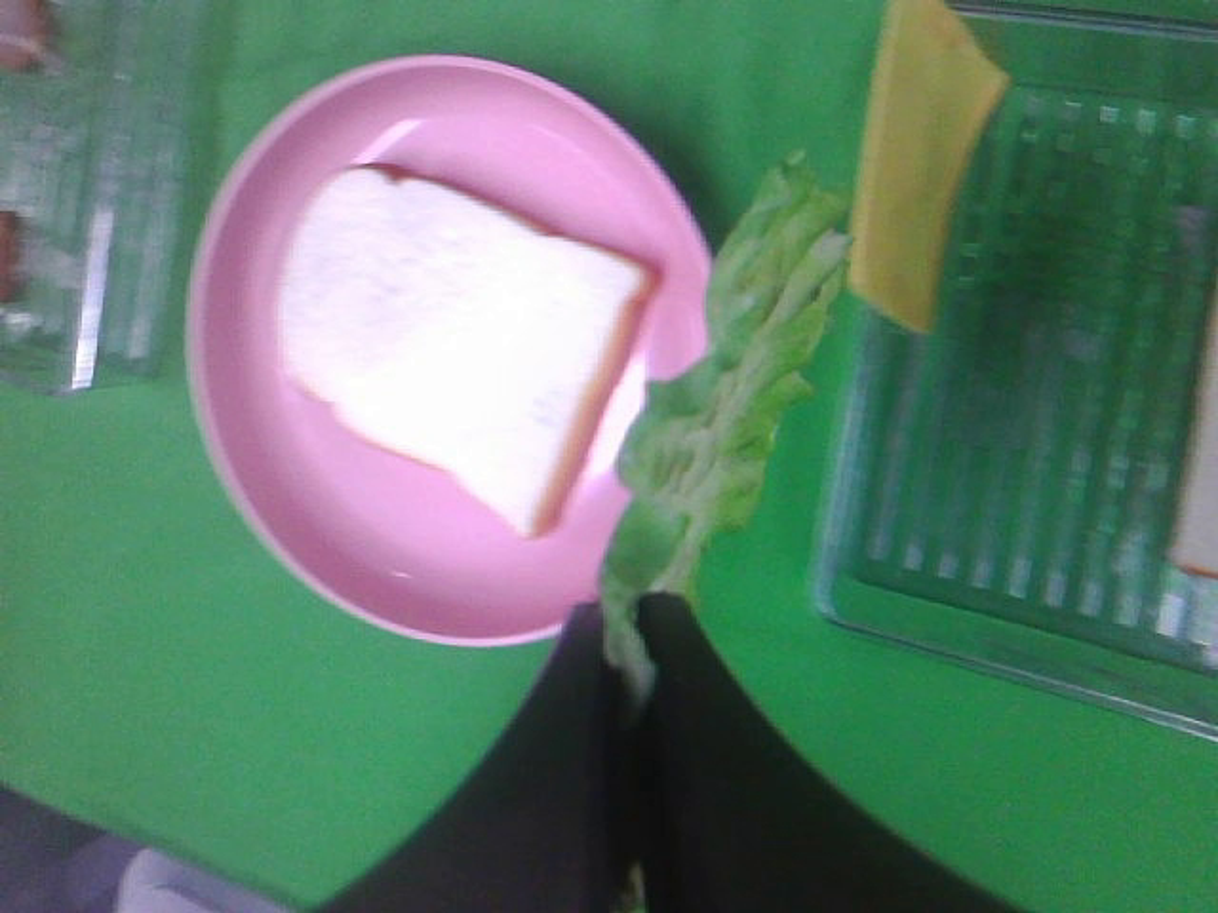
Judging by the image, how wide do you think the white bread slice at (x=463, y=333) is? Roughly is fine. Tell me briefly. The white bread slice at (x=463, y=333): about 97 mm.
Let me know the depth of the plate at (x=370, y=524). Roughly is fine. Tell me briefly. Approximately 377 mm.
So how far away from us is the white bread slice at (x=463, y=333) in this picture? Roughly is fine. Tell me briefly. It's roughly 344 mm from the lens.
